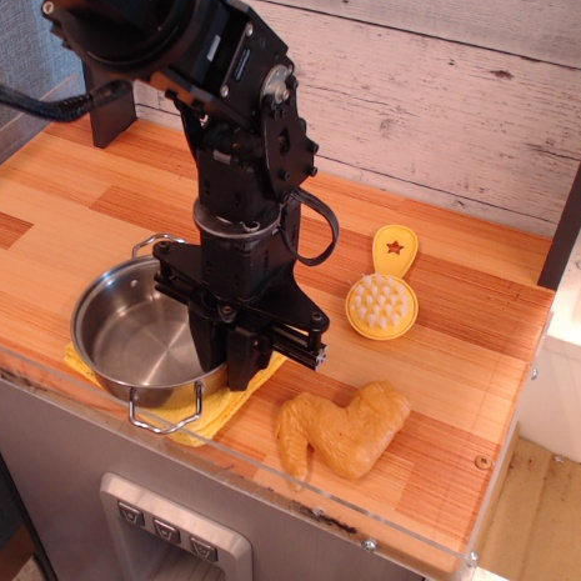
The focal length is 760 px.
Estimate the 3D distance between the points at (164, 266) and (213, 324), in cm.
4.0
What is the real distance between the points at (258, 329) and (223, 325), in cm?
4.0
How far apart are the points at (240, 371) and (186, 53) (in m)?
0.19
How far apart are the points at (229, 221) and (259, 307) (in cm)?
4.8
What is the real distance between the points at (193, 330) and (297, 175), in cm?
10.6
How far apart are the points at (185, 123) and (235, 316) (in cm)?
10.8
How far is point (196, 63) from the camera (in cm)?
24.9
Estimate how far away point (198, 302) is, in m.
0.38
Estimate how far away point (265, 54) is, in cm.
27.4
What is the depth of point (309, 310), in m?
0.36
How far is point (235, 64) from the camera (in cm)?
26.0
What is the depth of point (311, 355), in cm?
36.3
